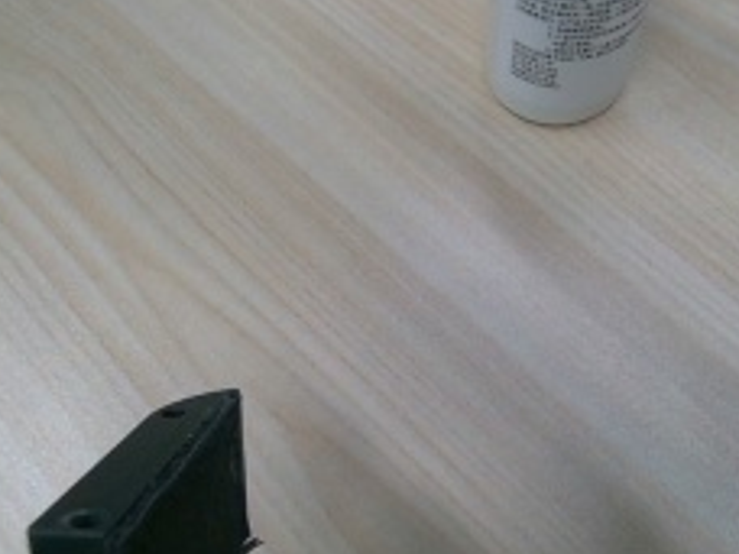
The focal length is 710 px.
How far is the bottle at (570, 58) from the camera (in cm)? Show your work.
Actual size ≈ 2.9 cm
Edge pixels: (491, 58), (636, 58)
Size in pixels = 636 - 491 = 145 px
Distance = focal length × actual size / size in pixels = 710 × 2.9 / 145 = 14.2 cm
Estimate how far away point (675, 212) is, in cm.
14.3
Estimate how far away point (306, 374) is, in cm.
13.5
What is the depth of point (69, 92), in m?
0.157
